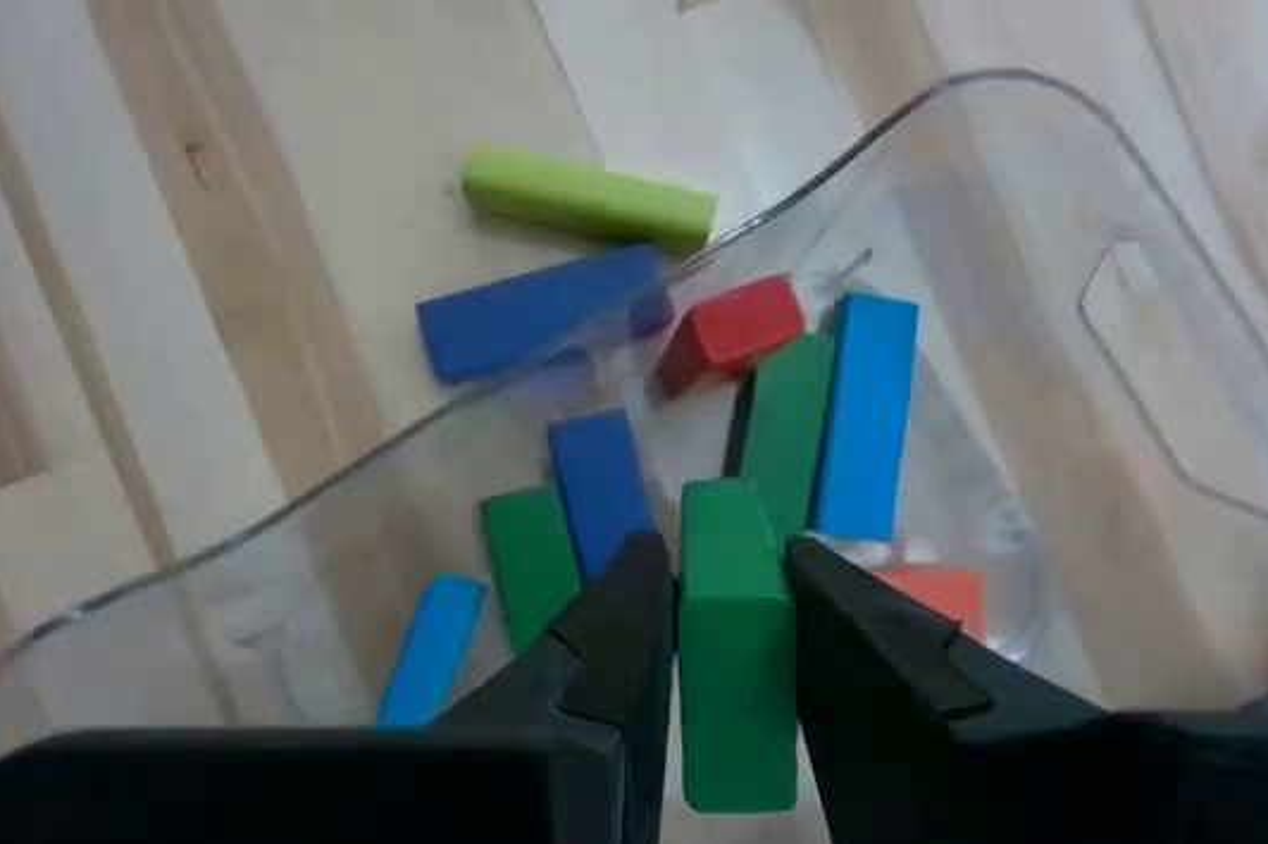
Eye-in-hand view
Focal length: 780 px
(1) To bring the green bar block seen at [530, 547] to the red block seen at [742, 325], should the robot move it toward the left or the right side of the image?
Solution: right
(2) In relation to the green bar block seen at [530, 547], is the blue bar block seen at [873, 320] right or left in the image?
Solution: right
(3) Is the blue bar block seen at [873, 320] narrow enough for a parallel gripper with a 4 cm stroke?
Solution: yes
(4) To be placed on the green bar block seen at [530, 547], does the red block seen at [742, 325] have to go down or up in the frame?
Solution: down
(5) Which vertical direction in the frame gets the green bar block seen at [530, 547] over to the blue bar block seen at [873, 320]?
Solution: up
